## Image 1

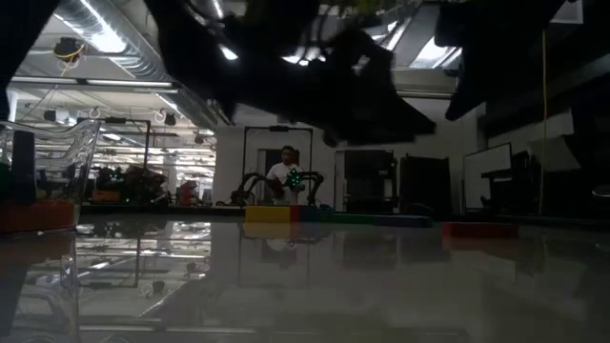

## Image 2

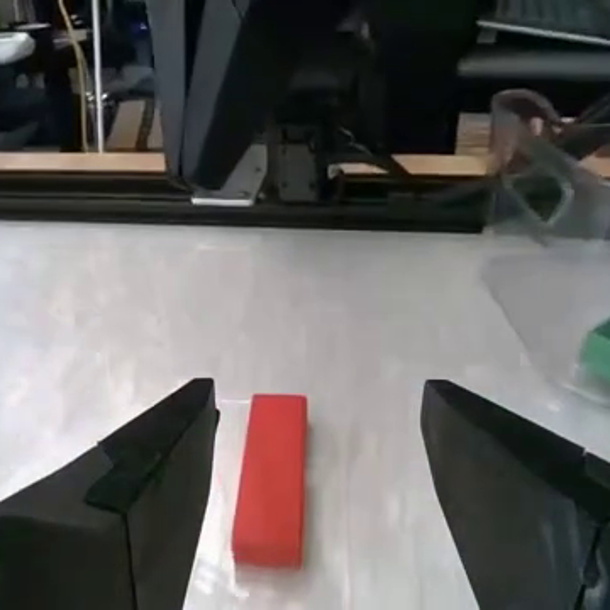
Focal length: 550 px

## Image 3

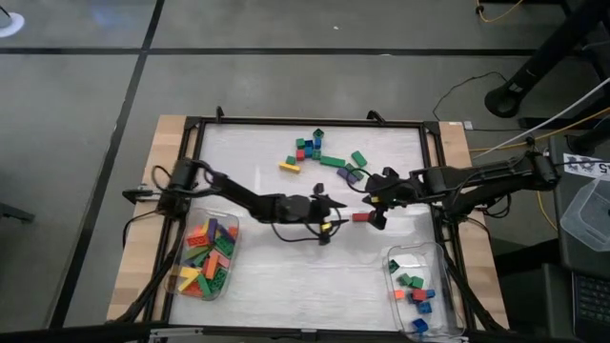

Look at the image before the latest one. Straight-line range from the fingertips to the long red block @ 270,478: 11.8 cm.
